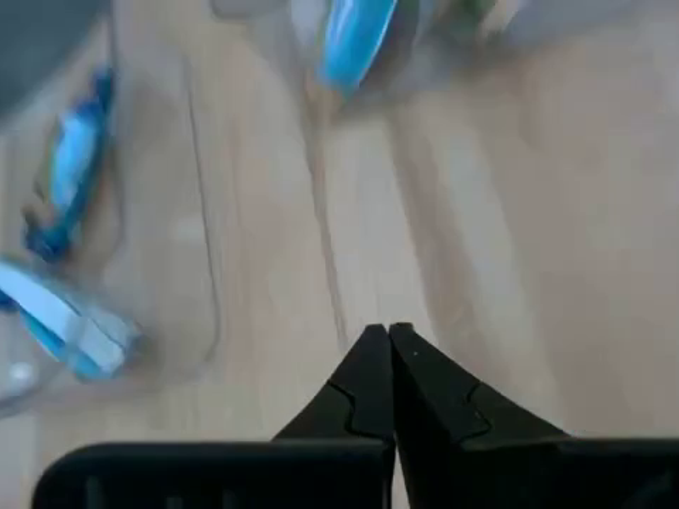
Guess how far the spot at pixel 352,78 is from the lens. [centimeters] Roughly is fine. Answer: 25
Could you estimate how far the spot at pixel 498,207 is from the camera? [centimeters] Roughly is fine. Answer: 23
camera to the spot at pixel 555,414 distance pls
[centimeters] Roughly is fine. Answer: 20
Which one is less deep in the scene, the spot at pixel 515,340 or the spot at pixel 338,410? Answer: spot at pixel 338,410
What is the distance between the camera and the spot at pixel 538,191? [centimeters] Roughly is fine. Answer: 23
